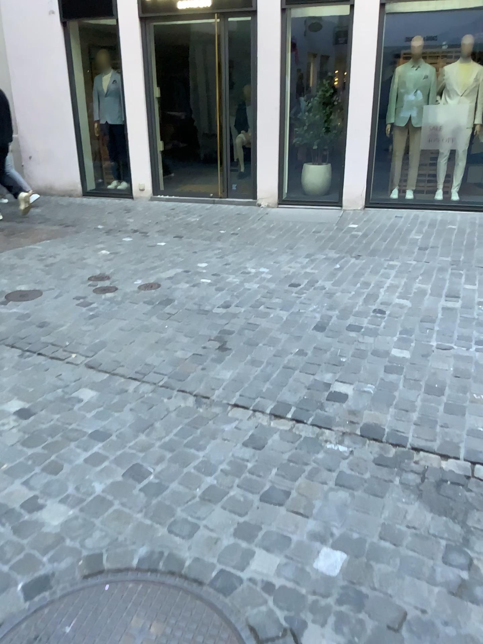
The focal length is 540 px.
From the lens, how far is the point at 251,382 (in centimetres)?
273

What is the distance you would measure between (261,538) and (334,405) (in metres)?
0.93

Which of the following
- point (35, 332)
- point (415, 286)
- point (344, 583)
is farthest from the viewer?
point (415, 286)

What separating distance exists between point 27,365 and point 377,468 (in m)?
1.91

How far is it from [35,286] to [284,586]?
10.4 feet

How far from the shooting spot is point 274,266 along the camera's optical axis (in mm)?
4516

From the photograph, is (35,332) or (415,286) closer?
(35,332)

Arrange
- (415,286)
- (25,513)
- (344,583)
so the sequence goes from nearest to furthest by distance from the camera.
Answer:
1. (344,583)
2. (25,513)
3. (415,286)

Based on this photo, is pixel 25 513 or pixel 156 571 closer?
pixel 156 571

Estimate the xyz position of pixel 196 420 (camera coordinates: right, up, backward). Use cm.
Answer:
(-20, -47, -241)

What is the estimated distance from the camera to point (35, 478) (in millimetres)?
2006

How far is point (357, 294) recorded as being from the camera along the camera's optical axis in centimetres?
387

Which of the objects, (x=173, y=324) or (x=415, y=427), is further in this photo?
(x=173, y=324)

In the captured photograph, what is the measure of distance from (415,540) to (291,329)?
5.69ft

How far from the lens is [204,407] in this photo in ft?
8.25

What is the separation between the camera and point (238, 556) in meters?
1.65

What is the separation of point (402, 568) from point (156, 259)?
3.55 meters

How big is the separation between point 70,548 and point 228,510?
0.52 m

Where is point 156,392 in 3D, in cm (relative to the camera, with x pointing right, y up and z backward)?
(-42, -38, -265)

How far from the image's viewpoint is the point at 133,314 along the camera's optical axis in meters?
3.55

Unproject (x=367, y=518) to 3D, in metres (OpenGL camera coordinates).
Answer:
(0.43, -0.68, -1.80)

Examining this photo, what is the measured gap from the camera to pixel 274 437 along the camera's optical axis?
89.4 inches

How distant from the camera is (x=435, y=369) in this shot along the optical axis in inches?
110
